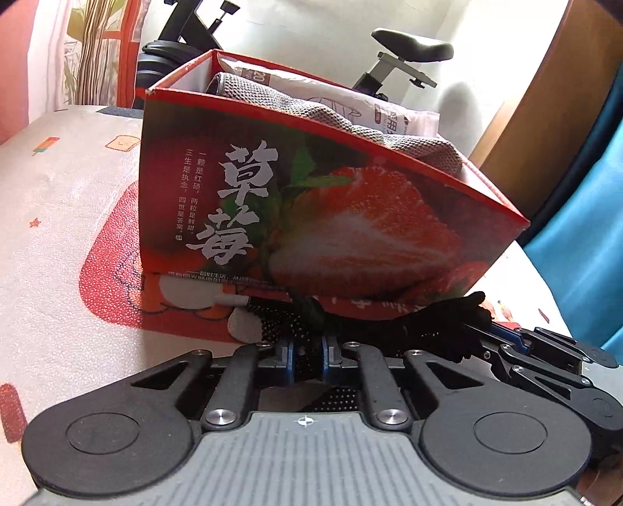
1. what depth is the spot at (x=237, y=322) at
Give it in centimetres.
Estimated at 18.7 centimetres.
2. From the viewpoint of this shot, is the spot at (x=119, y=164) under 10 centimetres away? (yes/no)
no
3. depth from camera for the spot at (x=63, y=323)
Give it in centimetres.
The depth is 13.1 centimetres.
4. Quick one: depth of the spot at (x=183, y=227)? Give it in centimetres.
Approximately 16.1 centimetres.
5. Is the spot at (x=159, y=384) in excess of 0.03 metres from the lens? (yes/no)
yes
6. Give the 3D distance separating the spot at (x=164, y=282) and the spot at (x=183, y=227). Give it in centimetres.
I get 5.0 centimetres.
